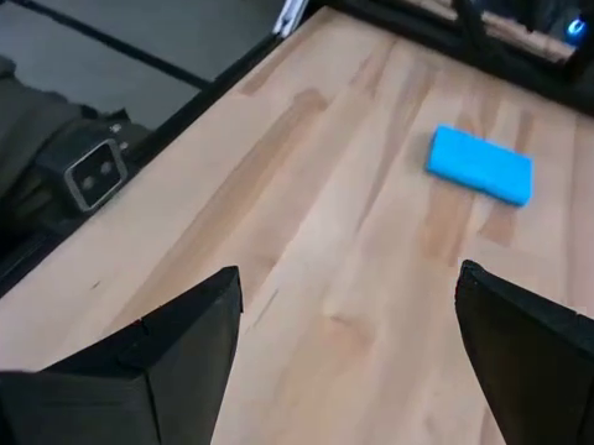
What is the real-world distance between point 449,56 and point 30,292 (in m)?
0.541

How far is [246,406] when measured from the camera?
250 millimetres

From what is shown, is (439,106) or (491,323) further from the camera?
(439,106)

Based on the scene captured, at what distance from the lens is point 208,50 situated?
191.7 cm

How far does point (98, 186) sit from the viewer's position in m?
0.300

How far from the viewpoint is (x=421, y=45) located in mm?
544

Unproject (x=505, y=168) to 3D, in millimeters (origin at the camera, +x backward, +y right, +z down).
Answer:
(-391, 209, -54)

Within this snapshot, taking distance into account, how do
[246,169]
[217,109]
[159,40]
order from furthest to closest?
[159,40] > [217,109] > [246,169]

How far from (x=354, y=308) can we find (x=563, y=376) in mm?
238

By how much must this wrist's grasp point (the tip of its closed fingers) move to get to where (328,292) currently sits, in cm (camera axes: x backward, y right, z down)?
(-19.5, 0.8, 3.5)

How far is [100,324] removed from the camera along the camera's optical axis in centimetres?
26.6

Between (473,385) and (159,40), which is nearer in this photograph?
(473,385)

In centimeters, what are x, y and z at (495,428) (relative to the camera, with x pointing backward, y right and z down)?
(-26.1, 13.3, 13.8)

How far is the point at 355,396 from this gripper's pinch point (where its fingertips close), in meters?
0.182

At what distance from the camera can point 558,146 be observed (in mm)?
456

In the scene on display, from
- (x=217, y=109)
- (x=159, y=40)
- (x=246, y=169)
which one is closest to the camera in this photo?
(x=246, y=169)

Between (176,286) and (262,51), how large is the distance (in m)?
0.314

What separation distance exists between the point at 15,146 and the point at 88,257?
1.252 feet

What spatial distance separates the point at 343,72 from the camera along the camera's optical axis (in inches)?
18.80

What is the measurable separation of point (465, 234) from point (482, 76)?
28.2cm

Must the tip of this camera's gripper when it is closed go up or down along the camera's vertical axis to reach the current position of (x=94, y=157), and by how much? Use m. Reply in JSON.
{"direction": "up", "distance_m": 0.063}

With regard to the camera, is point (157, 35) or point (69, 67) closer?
point (69, 67)

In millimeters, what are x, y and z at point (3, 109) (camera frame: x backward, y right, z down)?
(-580, -412, -159)

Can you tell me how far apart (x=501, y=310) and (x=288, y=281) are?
0.230m

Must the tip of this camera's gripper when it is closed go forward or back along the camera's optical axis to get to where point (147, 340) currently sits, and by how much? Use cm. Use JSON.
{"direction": "back", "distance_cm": 4.1}

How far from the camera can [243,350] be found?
269 mm

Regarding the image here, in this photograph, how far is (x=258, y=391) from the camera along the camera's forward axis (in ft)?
0.840
